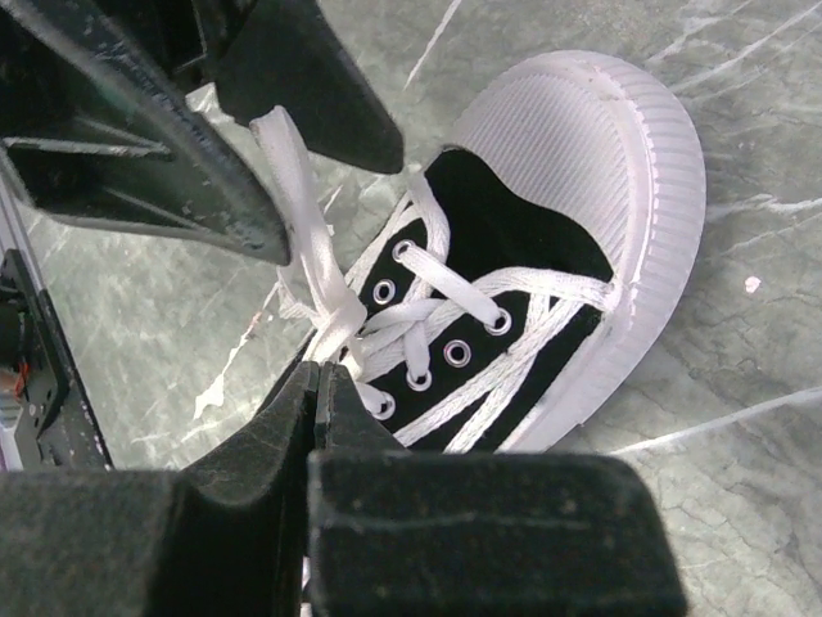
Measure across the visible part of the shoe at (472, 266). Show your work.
Actual size ≈ 11.4 cm
Opposite edges: (312, 299), (703, 219)
Apparent size = √((703 - 312)² + (299 - 219)²) = 399 px
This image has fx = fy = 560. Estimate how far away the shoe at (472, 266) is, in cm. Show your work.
Depth = focal length × actual size / apparent size = 560 × 11.4 / 399 = 16.0 cm
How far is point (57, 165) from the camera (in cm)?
15.4
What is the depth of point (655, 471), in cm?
17.8
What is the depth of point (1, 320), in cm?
49.8
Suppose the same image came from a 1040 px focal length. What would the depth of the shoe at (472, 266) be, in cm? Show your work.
Depth = focal length × actual size / apparent size = 1040 × 11.4 / 399 = 29.7 cm
